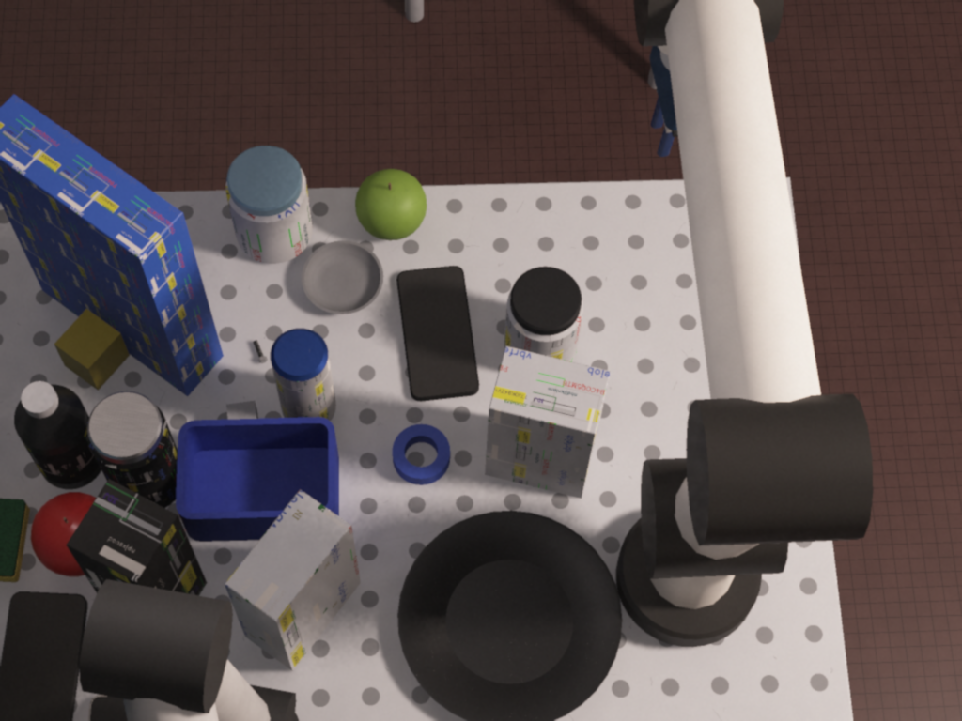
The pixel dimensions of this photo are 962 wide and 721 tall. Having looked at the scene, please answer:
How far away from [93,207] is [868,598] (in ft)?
4.232

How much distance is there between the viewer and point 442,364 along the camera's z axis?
5.857 ft

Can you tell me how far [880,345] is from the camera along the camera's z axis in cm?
254.0

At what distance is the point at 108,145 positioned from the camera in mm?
2644

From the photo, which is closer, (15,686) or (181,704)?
(181,704)

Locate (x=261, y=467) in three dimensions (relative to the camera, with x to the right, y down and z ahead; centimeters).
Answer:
(-21.0, 10.3, 174.5)

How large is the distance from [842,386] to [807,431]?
1329mm

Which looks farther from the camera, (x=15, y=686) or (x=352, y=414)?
(x=352, y=414)

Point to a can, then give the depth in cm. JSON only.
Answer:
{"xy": [302, 375], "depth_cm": 164.2}

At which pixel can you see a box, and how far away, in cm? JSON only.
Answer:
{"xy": [295, 579], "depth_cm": 152.4}

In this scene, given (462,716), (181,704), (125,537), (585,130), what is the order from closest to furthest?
1. (181,704)
2. (125,537)
3. (462,716)
4. (585,130)

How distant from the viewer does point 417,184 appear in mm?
1812

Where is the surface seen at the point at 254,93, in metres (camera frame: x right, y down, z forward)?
(-0.335, -0.394, 2.683)

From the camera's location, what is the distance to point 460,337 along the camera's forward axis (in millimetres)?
1797

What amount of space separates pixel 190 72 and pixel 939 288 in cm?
113.5

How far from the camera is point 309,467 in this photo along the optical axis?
1.746 metres

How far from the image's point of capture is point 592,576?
1.698 meters

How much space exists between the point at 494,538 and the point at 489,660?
0.115m

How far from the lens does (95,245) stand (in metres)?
1.554
